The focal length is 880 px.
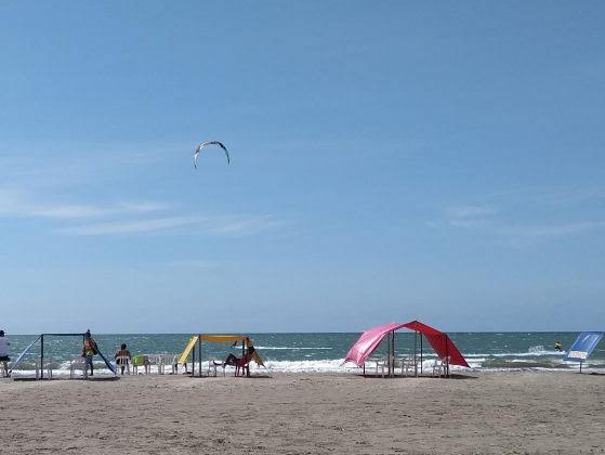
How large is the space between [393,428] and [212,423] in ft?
9.36

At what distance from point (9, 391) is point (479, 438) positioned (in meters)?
12.9

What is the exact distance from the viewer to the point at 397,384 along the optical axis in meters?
24.8

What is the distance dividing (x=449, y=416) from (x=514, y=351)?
59.0 metres

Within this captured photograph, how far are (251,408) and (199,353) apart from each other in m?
12.8

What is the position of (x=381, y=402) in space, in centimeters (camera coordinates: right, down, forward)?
(158, 362, 1838)

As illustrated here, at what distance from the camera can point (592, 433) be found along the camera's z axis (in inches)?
522

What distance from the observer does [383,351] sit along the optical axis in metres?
50.5

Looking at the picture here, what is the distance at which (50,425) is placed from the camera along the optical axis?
13.9 m

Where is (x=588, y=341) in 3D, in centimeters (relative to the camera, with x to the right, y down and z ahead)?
(976, 406, 3228)

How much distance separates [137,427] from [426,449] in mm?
4588

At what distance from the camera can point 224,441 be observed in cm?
1200

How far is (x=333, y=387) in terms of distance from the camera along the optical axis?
23.1 metres

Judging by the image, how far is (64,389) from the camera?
2186 cm

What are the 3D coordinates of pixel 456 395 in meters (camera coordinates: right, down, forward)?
(3.38, 3.81, 20.31)

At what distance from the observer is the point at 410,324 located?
92.9ft

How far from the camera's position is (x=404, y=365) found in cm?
3582
